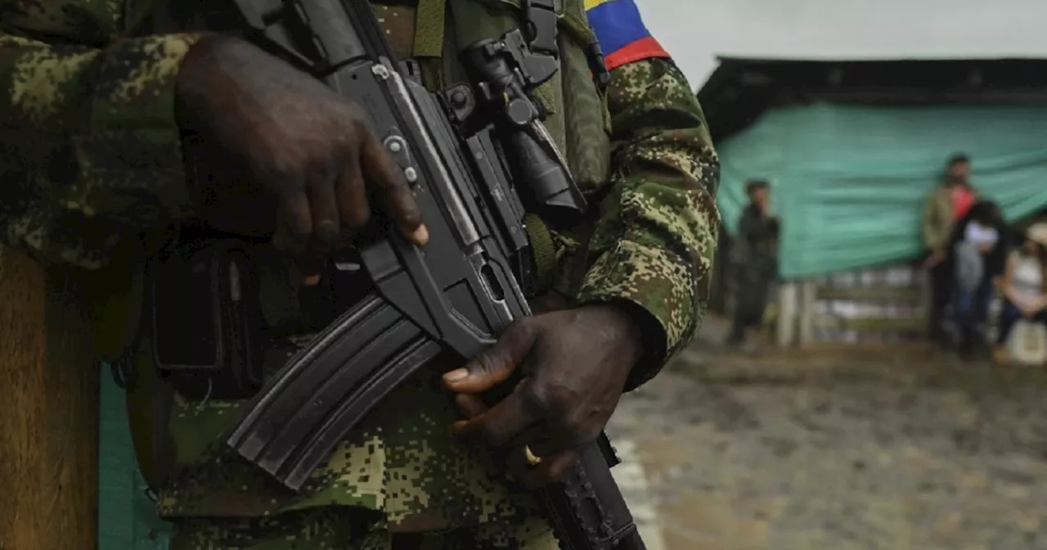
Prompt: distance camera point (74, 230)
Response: ~1.3 meters.

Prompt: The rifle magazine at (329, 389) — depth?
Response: ~1.4 meters.

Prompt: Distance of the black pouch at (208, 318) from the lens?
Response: ~1.4 meters.

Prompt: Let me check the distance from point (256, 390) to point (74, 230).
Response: ~0.2 meters.

